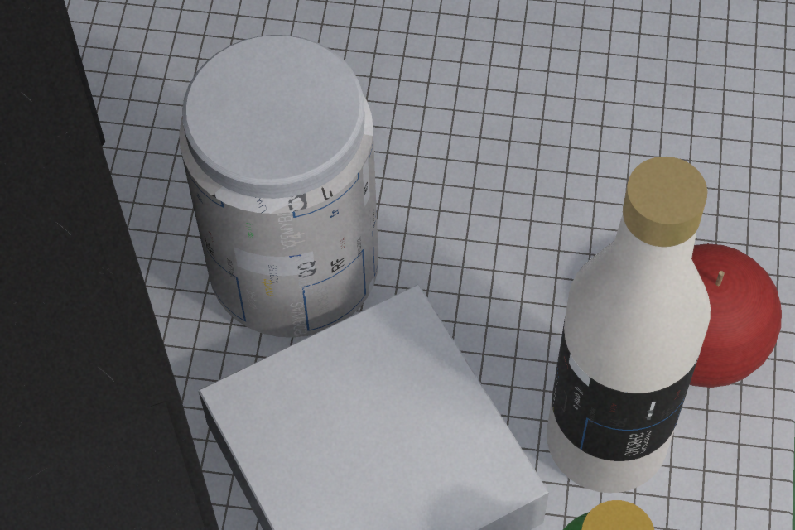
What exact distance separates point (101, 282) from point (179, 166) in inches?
14.33

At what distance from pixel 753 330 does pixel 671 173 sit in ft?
0.61

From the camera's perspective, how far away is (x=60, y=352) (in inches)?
21.52

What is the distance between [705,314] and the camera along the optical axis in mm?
707

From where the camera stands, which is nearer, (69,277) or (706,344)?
(69,277)

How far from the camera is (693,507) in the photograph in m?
0.82

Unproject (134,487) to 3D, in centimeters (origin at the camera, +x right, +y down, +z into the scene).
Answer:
(-8.9, 7.5, 57.6)

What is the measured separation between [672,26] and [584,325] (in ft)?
1.02

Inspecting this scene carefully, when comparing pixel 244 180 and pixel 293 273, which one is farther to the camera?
pixel 293 273

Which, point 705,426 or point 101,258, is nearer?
point 101,258

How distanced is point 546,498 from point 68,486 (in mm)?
291

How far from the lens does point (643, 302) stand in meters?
0.68

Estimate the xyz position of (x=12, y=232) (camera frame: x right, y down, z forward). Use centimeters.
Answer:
(-12.9, -1.1, 56.9)

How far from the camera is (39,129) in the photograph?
1.932ft

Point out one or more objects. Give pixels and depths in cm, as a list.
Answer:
- bottle (632, 335): 69.1 cm
- jar (282, 183): 73.9 cm

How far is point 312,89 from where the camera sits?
761mm

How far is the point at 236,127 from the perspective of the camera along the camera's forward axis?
0.75m

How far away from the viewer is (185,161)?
766mm
